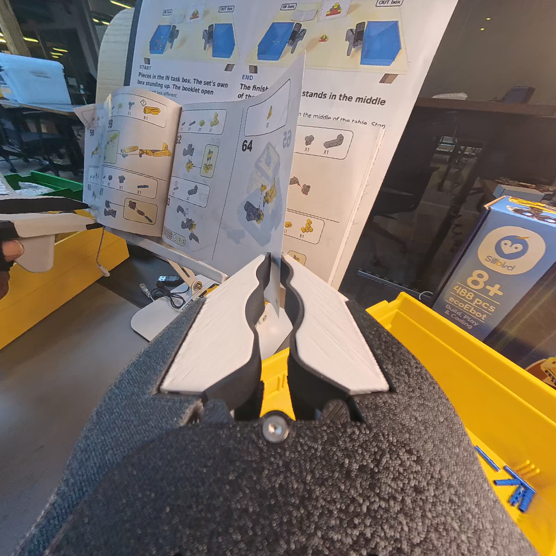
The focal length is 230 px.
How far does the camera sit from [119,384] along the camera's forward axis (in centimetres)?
6.4

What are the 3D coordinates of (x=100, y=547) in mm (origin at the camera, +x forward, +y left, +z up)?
(37, 28, -43)

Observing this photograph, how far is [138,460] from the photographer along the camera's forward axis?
1.83 inches

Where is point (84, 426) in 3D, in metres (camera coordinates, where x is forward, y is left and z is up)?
(0.251, 0.208, -0.160)

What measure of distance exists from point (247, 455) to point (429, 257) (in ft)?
6.428

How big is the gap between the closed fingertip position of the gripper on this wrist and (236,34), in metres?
0.193

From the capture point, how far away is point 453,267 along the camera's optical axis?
26.1 cm

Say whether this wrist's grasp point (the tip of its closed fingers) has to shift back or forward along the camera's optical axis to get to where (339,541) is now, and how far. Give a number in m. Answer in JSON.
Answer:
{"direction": "back", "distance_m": 0.115}

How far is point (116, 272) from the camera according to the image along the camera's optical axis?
1.520ft

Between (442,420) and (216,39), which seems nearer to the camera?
(442,420)

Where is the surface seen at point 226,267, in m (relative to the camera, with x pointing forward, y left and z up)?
(0.198, 0.043, 0.009)

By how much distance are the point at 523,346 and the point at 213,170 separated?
1.109 feet

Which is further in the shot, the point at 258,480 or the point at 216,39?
the point at 216,39

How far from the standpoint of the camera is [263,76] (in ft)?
0.607

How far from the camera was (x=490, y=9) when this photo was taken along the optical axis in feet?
5.510

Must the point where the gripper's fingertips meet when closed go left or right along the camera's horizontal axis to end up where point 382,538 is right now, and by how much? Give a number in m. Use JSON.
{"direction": "right", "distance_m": 0.017}

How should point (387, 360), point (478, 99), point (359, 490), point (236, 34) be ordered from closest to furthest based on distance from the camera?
point (359, 490)
point (387, 360)
point (236, 34)
point (478, 99)

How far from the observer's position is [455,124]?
1.150m

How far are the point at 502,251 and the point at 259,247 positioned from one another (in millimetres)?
231

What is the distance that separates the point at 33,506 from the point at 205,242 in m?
0.271

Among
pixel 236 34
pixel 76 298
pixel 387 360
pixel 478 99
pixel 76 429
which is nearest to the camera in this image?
pixel 387 360

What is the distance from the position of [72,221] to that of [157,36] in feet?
0.656

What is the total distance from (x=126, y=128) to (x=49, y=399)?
310 millimetres

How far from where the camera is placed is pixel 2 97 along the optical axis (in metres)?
2.883

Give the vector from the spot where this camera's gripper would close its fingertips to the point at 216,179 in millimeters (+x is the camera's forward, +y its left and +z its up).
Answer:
(45, 52, 69)

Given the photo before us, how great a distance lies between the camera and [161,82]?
0.755ft

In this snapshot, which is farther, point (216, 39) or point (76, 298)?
point (76, 298)
